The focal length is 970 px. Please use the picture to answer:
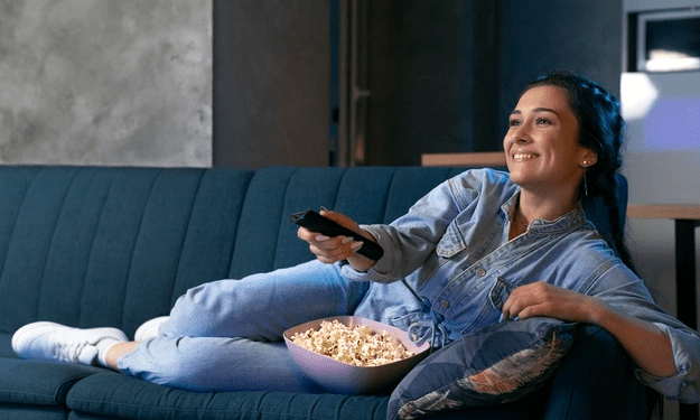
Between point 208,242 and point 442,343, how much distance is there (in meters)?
1.01

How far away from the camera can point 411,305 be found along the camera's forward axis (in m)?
2.10

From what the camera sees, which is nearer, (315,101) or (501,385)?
(501,385)

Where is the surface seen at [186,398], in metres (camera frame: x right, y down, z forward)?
(-0.34, 0.39, 2.00)

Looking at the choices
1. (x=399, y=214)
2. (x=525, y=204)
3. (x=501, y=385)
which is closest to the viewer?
(x=501, y=385)

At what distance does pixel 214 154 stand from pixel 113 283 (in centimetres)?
130

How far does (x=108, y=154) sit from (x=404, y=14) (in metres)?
3.16

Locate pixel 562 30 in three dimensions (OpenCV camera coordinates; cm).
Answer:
(146, -123, 664)

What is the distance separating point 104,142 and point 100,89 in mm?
230

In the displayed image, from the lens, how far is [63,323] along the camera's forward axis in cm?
294

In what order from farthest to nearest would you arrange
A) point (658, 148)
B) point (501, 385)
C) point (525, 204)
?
point (658, 148) → point (525, 204) → point (501, 385)

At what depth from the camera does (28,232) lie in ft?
10.0

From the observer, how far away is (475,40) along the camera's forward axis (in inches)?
256

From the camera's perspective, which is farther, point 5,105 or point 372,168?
point 5,105

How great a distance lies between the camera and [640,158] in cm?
508

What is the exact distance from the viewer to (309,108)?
5.26 m

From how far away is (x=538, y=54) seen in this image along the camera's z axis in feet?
22.0

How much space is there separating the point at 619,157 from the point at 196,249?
1268 millimetres

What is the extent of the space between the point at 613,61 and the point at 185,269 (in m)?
4.45

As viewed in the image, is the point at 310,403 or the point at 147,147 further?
the point at 147,147

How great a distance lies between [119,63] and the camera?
410cm

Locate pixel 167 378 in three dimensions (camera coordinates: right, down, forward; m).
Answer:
(-0.39, 0.36, 2.07)

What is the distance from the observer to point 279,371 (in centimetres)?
203
